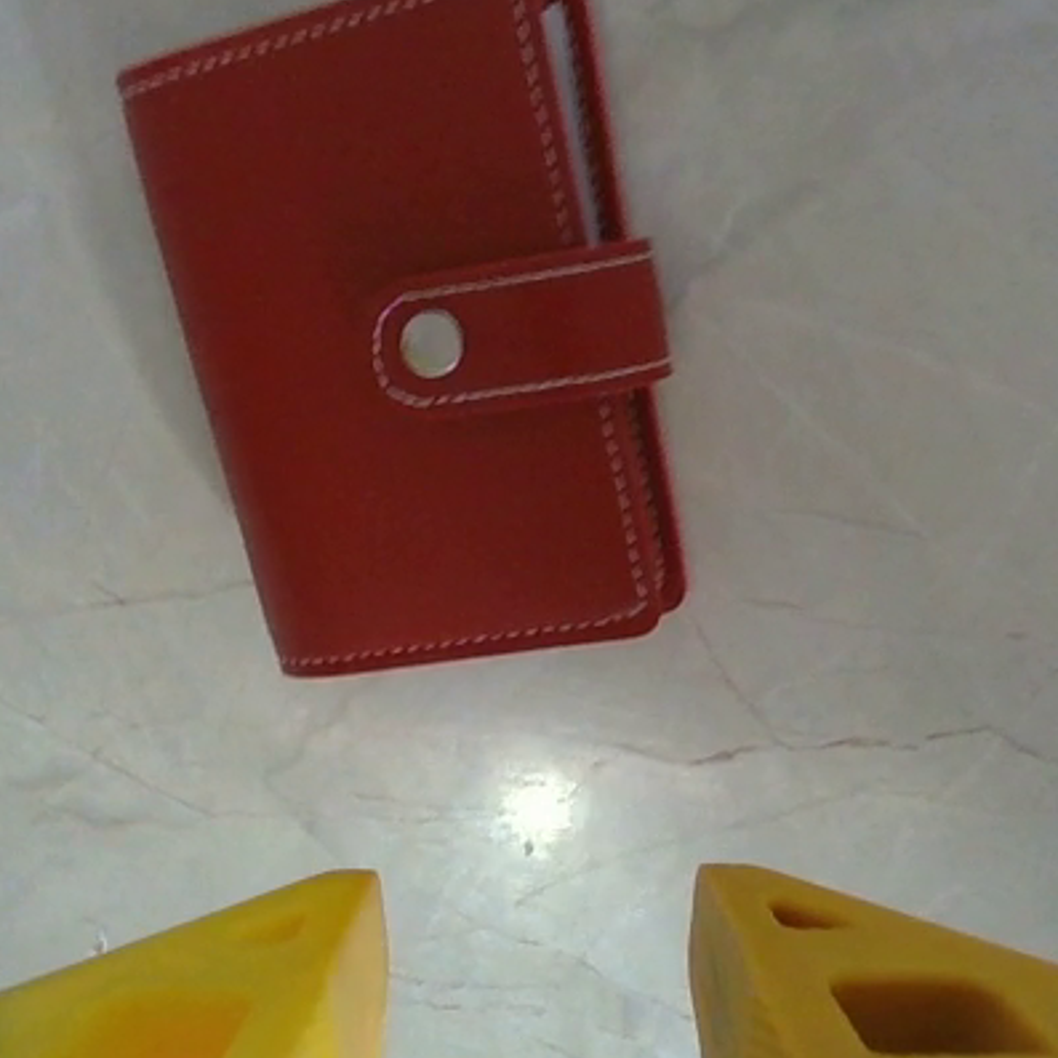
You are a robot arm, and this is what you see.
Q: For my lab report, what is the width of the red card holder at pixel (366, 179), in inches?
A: The width across the red card holder at pixel (366, 179) works out to 3.1 inches.
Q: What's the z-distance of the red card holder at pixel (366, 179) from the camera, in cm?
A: From the lens, the red card holder at pixel (366, 179) is about 15.9 centimetres away.
